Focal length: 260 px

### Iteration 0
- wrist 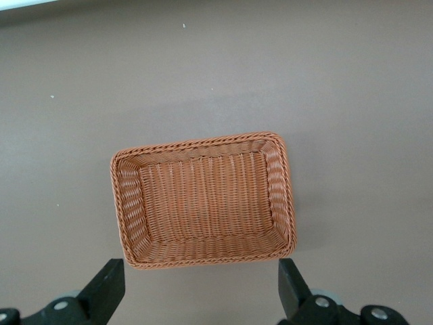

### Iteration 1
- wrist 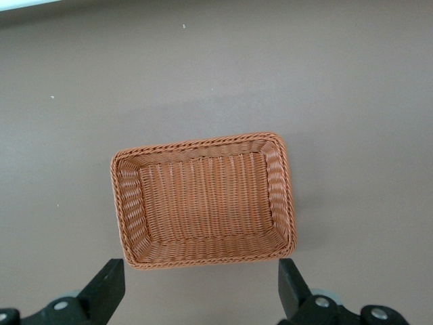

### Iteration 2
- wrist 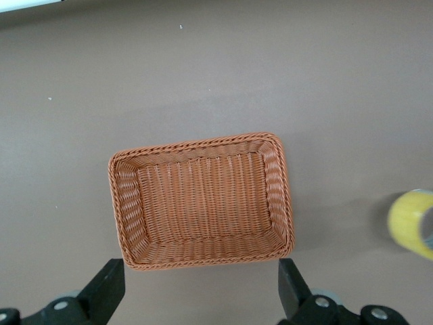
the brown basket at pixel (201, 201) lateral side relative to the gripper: Left.
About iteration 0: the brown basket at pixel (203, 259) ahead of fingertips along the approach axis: 32.1 cm.
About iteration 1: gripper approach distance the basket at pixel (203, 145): 32.7 cm.
